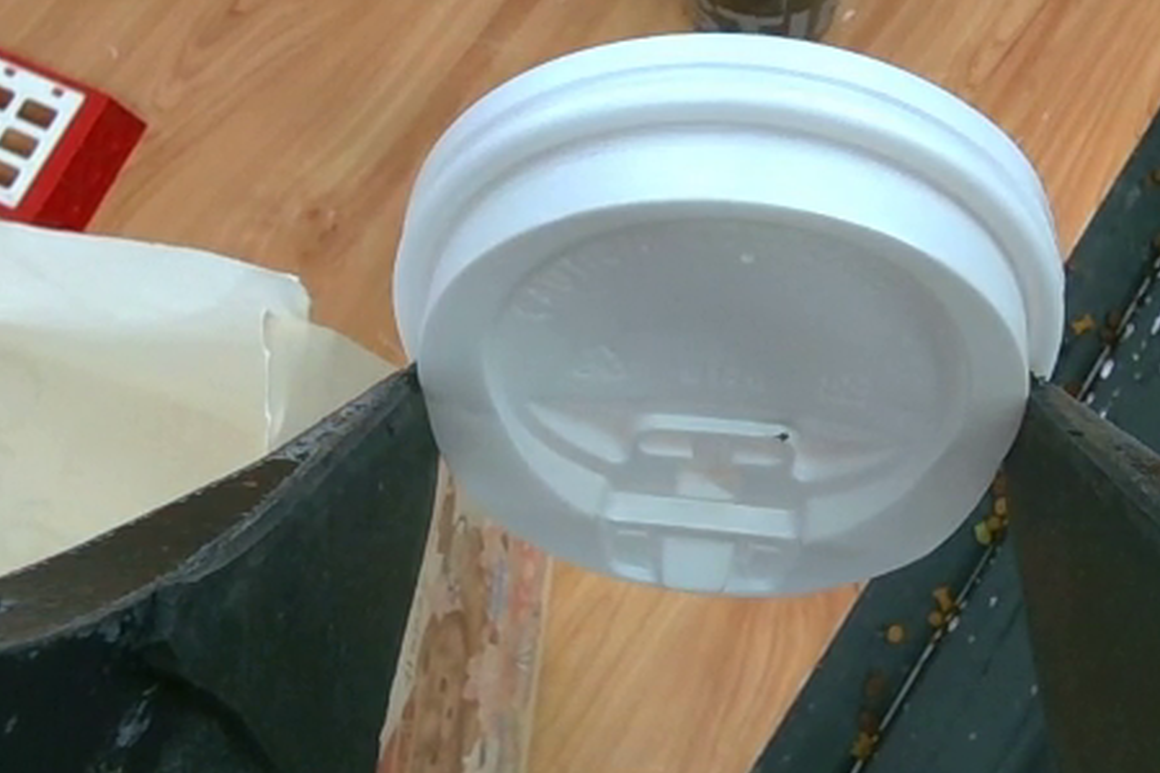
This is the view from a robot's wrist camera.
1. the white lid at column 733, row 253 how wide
roughly 0.080 metres
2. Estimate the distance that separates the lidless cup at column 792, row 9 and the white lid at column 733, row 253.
roughly 0.302 metres
